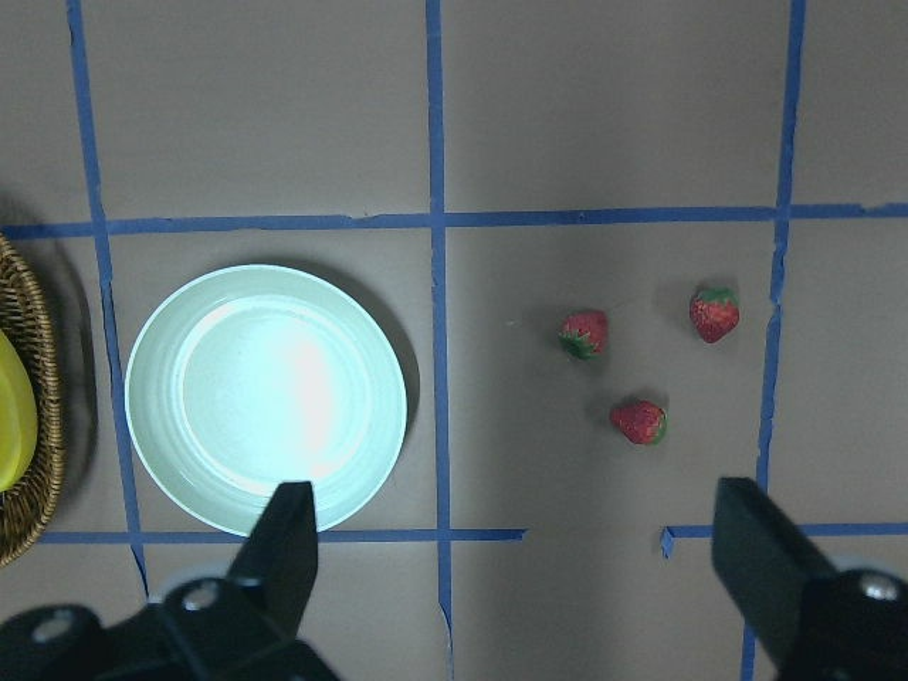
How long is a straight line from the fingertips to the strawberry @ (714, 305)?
The gap between the jaw tips and the strawberry @ (714, 305) is about 12.9in.
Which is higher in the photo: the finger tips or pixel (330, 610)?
The finger tips are higher in the photo.
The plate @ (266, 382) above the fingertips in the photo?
Yes.
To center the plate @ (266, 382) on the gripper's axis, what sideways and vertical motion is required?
To center the plate @ (266, 382) on the tool axis, the gripper moves 6.4in to the left and 2.3in down.
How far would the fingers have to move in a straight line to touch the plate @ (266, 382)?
From the fingertips, the distance to the plate @ (266, 382) comes to 14.0in.
